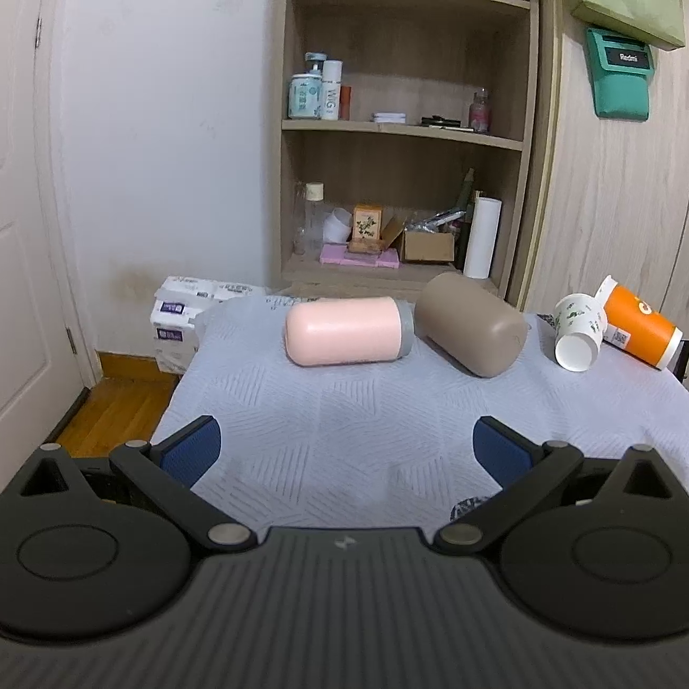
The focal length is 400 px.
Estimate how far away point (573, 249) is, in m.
0.657
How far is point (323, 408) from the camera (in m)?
0.318
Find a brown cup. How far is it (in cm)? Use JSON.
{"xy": [470, 324], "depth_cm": 35.1}
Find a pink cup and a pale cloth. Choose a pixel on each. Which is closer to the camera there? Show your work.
Pink cup: pixel (346, 330), depth ≈ 34.9 cm
Pale cloth: pixel (338, 424), depth ≈ 30.3 cm
Depths: 30.3 < 34.9
Answer: pale cloth
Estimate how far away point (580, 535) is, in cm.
5.3
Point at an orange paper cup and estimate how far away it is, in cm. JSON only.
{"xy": [637, 329], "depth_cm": 39.5}
